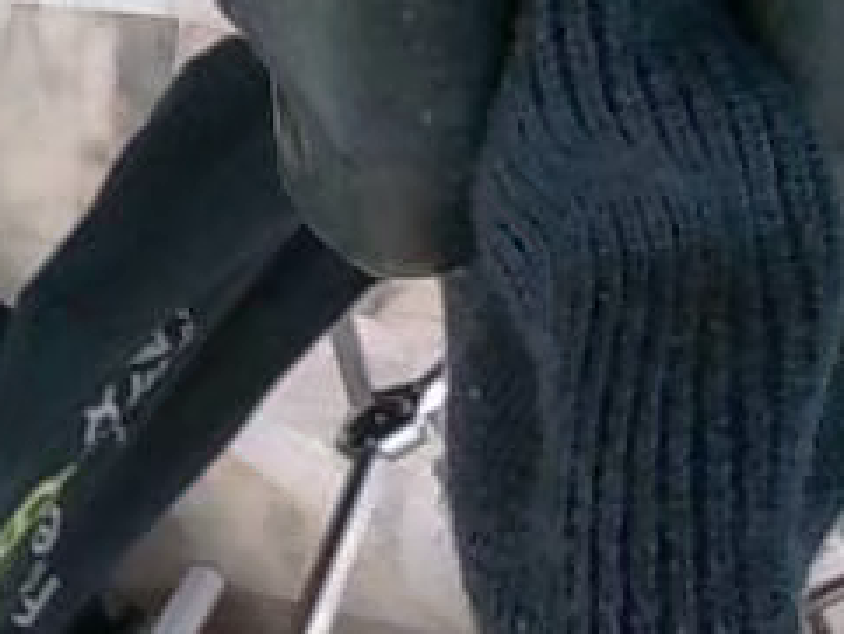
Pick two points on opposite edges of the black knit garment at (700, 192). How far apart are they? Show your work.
Real size ≈ 1.7 cm
Endpoints: (478, 192), (831, 192)
Size in the image = 831 − 478 = 353 px
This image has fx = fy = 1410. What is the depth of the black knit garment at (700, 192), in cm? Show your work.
Depth = focal length × real size ÷ size in the image = 1410 × 1.7 ÷ 353 = 6.8 cm
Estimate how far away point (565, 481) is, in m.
0.066
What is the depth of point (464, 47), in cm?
6.8
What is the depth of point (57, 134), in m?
1.406
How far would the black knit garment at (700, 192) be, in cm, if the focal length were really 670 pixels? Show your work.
Depth = focal length × real size ÷ size in the image = 670 × 1.7 ÷ 353 = 3.2 cm
